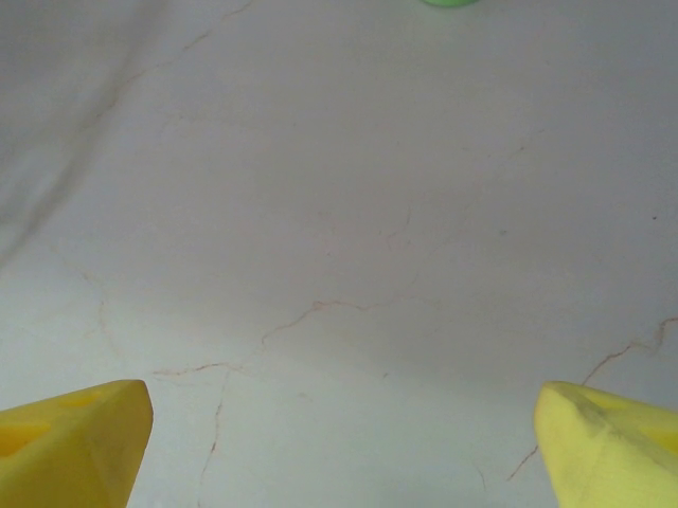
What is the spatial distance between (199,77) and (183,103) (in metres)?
0.017

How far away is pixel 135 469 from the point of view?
0.088 meters

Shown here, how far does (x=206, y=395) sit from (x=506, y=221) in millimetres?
153

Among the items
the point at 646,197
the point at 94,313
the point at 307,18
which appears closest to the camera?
the point at 646,197

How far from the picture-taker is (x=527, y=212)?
0.593ft

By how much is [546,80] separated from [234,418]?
210 mm

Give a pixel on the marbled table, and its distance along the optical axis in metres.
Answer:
(339, 265), 0.188 metres

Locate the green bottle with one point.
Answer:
(451, 2)

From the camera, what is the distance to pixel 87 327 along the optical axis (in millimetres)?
200

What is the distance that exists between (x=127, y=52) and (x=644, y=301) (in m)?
0.287

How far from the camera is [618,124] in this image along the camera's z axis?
184 millimetres

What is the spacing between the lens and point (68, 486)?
6.8cm

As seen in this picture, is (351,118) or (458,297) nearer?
(458,297)

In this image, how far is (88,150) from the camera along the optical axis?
22.4cm

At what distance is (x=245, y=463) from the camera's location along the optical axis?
0.175 m

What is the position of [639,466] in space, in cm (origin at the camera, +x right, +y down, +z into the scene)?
(4.6, 3.2, 6.3)

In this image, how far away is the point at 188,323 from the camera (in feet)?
0.632

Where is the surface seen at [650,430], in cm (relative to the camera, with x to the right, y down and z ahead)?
(5.3, 3.0, 6.9)

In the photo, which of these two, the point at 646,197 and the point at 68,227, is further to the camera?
the point at 68,227
